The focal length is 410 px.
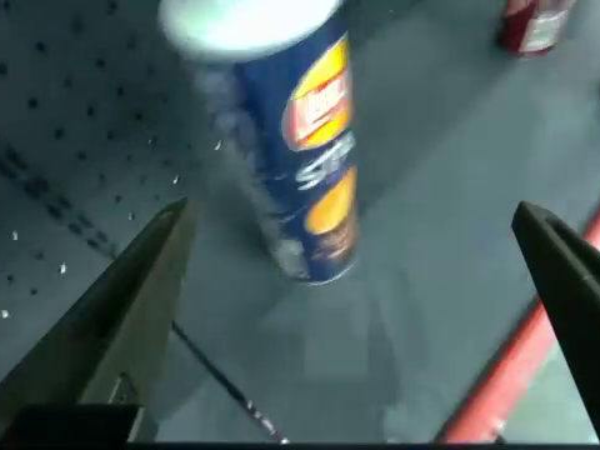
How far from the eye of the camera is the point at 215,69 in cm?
16.3

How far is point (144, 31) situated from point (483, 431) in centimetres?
35.2

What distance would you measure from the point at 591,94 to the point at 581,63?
0.158 feet

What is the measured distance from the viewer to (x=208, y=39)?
0.501 feet

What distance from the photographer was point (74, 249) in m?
0.353

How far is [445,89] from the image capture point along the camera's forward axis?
40.9 cm

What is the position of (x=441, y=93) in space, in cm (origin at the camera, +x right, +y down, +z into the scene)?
(14.4, -13.3, 40.6)

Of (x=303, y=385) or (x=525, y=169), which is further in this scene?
(x=525, y=169)

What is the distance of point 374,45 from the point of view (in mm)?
471

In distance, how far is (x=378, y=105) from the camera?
0.413m

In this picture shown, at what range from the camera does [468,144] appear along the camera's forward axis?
36.2cm

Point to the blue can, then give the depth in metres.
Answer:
[303, 138], 0.192 metres

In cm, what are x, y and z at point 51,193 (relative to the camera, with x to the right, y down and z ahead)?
(-18.5, -2.4, 31.8)

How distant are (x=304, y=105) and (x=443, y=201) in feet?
0.647

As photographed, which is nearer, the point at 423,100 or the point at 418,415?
the point at 418,415

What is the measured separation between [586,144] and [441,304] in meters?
0.202

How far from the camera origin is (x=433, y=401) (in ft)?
0.826
